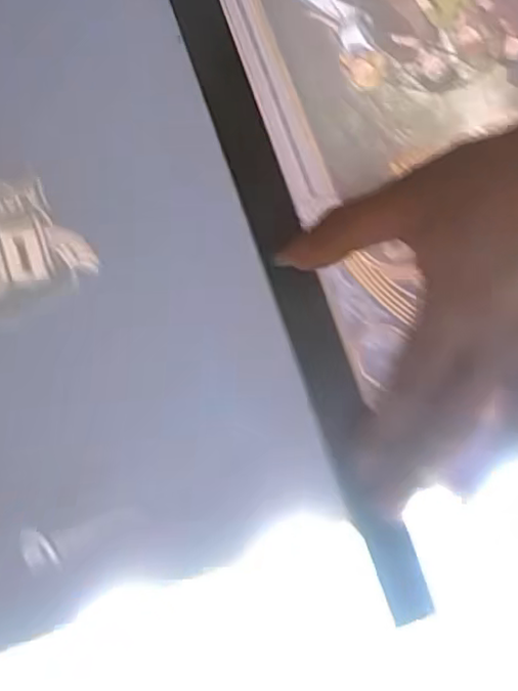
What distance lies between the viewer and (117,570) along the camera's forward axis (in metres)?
0.303

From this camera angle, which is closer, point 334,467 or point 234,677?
point 334,467

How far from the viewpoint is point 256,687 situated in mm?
451

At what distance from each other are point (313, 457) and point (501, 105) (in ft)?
0.586

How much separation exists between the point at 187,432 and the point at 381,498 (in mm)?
86

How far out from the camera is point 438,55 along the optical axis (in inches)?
11.40

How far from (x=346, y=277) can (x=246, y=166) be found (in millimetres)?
68

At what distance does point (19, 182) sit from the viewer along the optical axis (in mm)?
294

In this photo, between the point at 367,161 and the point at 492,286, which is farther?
the point at 367,161

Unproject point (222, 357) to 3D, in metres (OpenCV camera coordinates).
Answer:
(-0.016, 0.002, 0.306)

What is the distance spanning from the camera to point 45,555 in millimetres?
304

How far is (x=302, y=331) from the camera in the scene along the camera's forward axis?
303mm

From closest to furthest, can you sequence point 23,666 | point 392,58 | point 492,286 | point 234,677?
point 492,286, point 392,58, point 23,666, point 234,677

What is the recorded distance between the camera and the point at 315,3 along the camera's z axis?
287mm

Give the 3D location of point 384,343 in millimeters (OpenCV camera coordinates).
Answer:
(55, -4, 302)

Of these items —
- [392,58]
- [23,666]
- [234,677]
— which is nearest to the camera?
[392,58]

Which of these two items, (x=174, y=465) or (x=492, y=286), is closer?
(x=492, y=286)

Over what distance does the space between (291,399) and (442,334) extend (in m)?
0.072

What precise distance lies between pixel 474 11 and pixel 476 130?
0.059 metres

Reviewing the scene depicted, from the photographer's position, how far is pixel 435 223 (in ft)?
0.887

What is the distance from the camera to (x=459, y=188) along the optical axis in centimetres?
26.6

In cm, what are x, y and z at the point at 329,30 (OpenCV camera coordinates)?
(3.4, -14.9, 28.9)
